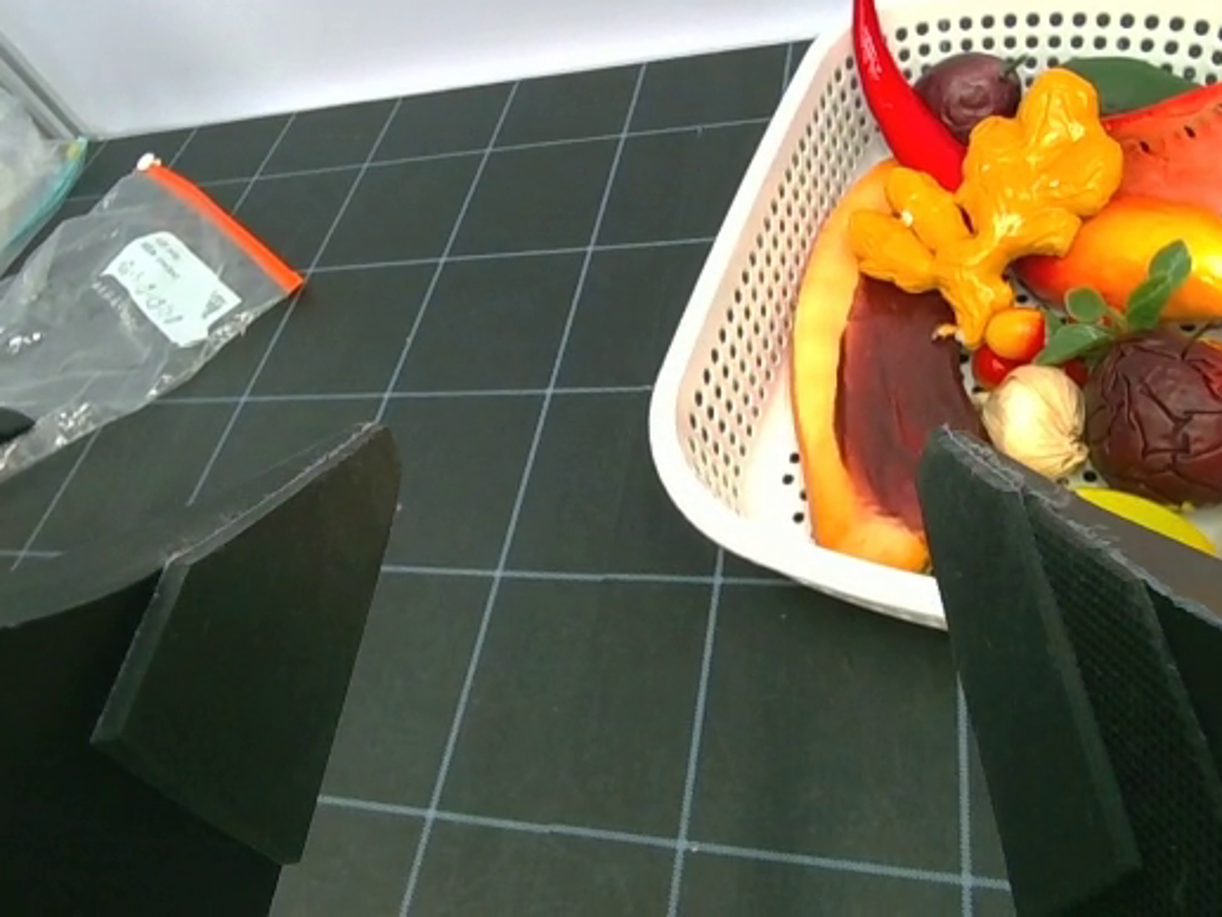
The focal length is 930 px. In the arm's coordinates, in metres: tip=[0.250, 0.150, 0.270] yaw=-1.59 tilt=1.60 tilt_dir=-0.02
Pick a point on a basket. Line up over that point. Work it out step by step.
Basket: pixel (722, 414)
Where the gripper would land: (867, 845)
Error right in the image ≈ -0.035 m
Error up in the image ≈ 0.163 m
Image right, in the arm's axes = (cos(yaw), sin(yaw)) = (cos(-1.59), sin(-1.59)) = (-0.019, -1.000)
Image up, in the arm's axes = (-sin(yaw), cos(yaw)) = (1.000, -0.019)
Move = error right × image right + error up × image up = -0.035 × (-0.019, -1.000) + 0.163 × (1.000, -0.019) = (0.164, 0.032) m
Goal = tip + move = (0.250, 0.150) + (0.164, 0.032) = (0.414, 0.182) m
Distance to move = √(0.164² + 0.032²) = 0.167 m
Lined up before moving (within 0.02 m)? 0.167 ≥ 0.02, so no
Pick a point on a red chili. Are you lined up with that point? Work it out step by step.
Red chili: pixel (920, 142)
Where the gripper would land: (867, 845)
Error right in the image ≈ 0.075 m
Error up in the image ≈ 0.302 m
Image right, in the arm's axes = (cos(yaw), sin(yaw)) = (cos(-1.59), sin(-1.59)) = (-0.019, -1.000)
Image up, in the arm's axes = (-sin(yaw), cos(yaw)) = (1.000, -0.019)
Move = error right × image right + error up × image up = 0.075 × (-0.019, -1.000) + 0.302 × (1.000, -0.019) = (0.301, -0.081) m
Goal = tip + move = (0.250, 0.150) + (0.301, -0.081) = (0.551, 0.069) m
Distance to move = √(0.301² + (-0.081)²) = 0.312 m
Lined up (within 0.02 m)? 0.312 ≥ 0.02, so no
